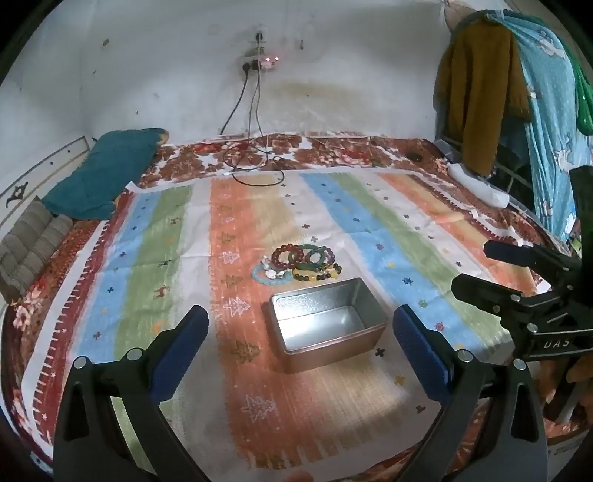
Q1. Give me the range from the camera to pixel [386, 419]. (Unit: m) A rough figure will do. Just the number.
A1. 0.21

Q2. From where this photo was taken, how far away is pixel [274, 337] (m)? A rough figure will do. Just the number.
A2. 0.31

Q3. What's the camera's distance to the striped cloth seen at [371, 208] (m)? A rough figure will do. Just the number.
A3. 0.65

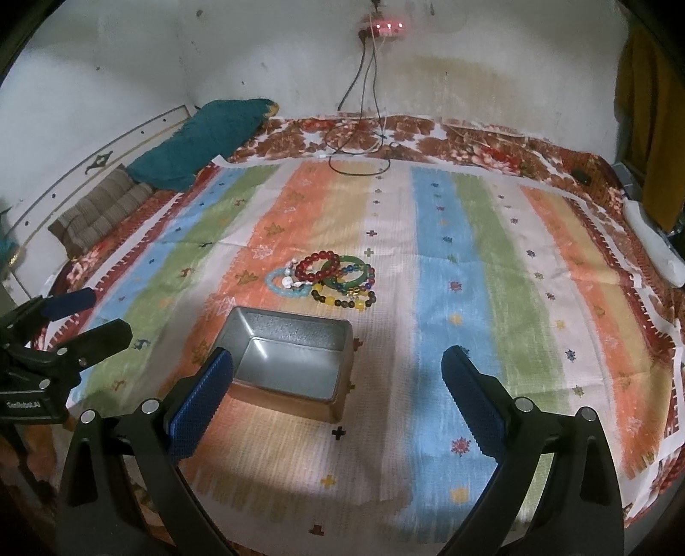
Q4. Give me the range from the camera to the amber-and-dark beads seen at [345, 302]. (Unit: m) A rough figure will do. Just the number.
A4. 0.37

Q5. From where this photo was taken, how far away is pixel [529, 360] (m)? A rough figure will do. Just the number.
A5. 0.28

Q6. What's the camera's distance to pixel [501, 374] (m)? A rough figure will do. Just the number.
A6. 0.27

